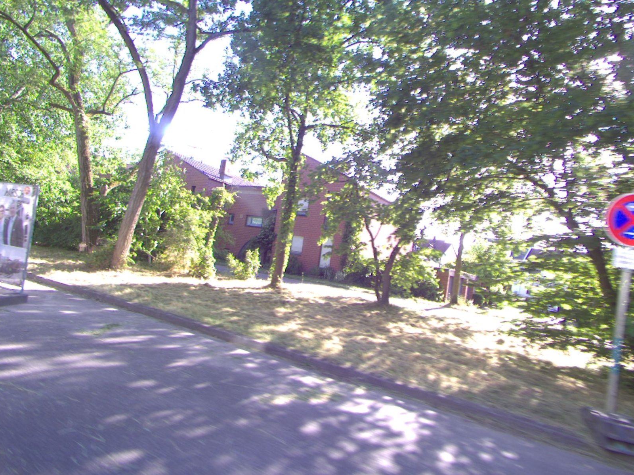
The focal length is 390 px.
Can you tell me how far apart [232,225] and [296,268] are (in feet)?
33.0

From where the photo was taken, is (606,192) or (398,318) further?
(398,318)

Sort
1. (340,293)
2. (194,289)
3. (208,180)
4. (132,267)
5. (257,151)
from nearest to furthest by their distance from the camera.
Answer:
(194,289) → (132,267) → (257,151) → (340,293) → (208,180)

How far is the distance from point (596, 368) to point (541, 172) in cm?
392

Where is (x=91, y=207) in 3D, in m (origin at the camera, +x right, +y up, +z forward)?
(-8.80, 1.11, 15.90)

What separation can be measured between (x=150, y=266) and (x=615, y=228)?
1488 cm

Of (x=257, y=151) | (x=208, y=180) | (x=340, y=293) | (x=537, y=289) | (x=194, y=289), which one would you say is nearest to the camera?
(x=537, y=289)

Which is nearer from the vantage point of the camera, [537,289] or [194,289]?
[537,289]

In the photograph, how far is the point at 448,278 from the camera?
892 inches

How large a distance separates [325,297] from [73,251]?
39.7ft

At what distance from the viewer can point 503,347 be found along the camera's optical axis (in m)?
8.85

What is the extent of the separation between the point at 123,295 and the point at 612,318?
9.67 m

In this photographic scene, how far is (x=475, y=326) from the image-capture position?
38.6ft

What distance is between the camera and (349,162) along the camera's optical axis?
13.5m

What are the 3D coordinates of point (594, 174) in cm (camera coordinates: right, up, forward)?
(441, 97, 600)

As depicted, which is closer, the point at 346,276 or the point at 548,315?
the point at 548,315

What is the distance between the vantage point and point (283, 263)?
14.2 metres

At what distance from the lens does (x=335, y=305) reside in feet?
40.0

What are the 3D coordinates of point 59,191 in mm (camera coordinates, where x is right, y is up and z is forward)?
(-14700, 2510, 23347)

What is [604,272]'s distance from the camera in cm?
731

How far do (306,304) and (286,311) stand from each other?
5.85ft

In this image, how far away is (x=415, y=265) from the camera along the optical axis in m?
12.6

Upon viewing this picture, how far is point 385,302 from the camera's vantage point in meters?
12.8
